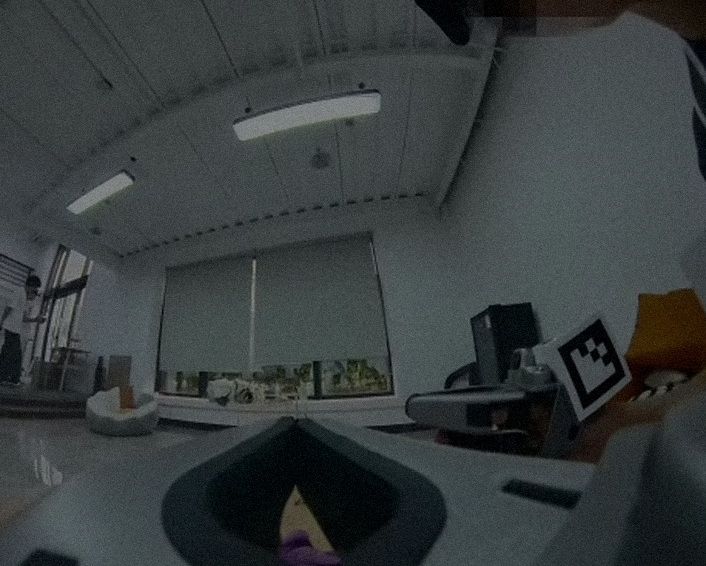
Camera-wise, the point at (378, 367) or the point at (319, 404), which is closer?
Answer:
the point at (319, 404)
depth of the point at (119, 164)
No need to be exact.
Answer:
1.6 m
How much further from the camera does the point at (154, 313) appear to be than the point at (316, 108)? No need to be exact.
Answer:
1.2 m
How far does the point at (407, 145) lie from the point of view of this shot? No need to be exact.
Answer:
2.5 m
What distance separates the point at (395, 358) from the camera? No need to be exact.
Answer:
2.6 m
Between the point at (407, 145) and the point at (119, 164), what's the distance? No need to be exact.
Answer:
3.2 m
